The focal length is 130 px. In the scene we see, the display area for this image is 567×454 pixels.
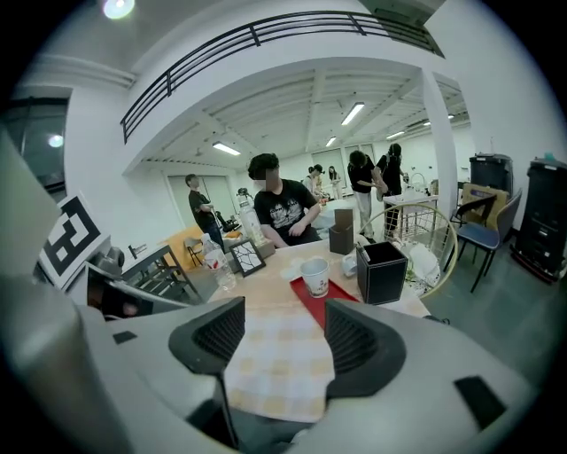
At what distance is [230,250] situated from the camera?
21.90 inches

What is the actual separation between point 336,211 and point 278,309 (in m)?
0.410

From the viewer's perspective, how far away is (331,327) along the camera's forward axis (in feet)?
0.259

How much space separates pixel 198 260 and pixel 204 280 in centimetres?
106.7

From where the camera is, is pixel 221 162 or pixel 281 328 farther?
pixel 221 162

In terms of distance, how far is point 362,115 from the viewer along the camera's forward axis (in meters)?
2.822

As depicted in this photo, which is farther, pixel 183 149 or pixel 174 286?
pixel 183 149

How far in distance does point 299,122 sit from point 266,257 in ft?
12.376

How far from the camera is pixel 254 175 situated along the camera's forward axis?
33.40 inches

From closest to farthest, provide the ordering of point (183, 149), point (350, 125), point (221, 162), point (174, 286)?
point (174, 286) → point (183, 149) → point (350, 125) → point (221, 162)

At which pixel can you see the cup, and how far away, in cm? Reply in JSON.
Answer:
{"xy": [314, 275], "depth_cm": 29.2}

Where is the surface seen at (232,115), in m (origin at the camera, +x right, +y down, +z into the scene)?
(-0.966, -2.154, 1.972)

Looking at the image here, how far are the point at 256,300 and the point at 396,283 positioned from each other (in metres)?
0.371

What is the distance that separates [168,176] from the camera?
2.698 m

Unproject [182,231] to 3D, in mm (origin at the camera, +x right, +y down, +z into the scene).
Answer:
(-2447, 43, 2794)

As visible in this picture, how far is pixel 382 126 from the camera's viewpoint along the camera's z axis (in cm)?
351.2

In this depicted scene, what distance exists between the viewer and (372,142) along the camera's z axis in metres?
4.625

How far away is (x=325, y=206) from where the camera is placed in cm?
207.6
